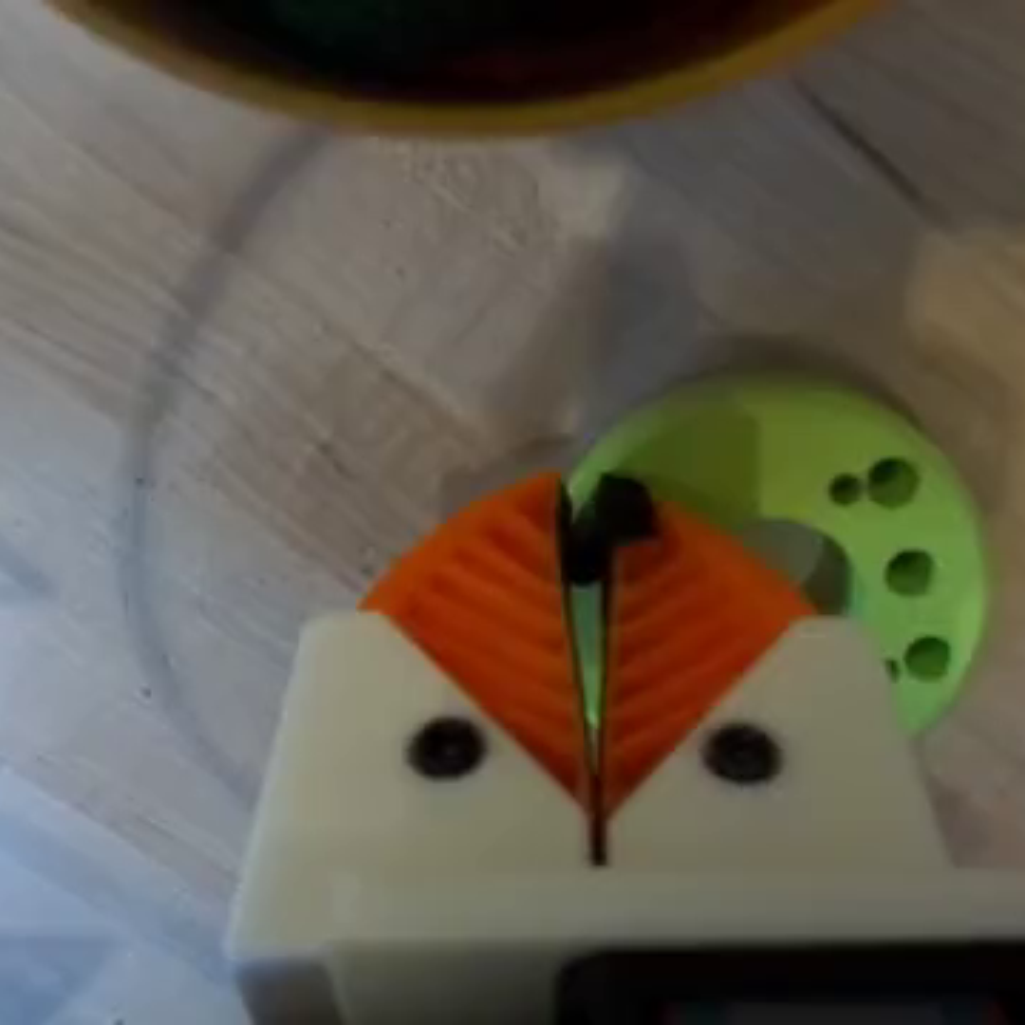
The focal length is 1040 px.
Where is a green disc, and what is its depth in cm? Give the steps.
Pixel: (824, 513)
Opposite edges: (660, 402), (984, 625)
Span in the image = √((984 - 660)² + (625 - 402)²) = 393 px
True span ≈ 7.8 cm
Distance = focal length · true span / span in the image = 1040 · 7.8 / 393 = 20.6 cm
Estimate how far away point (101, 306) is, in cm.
21.3
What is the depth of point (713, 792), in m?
0.13
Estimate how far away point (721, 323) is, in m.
0.21
